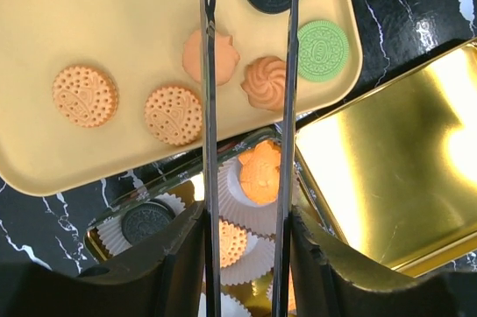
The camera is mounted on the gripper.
**Question:** Could you estimate how far the beige tray at (x=117, y=13) is from the camera?
**Answer:** 25.4 cm

**Question:** What lateral correction lines the TCP up with the beige tray at (x=117, y=13)?
**Answer:** left by 10.1 cm

**Question:** Sideways adjustment for the orange cookie at (x=85, y=94)?
**Answer:** left by 12.8 cm

**Question:** Is the separation between the black cookie at (x=149, y=218) and the tool tip below 30 cm?
**Answer:** yes

**Question:** Forward distance along the gripper's axis, fingertips to the orange cookie at (x=85, y=94)?
**Answer:** 13.1 cm

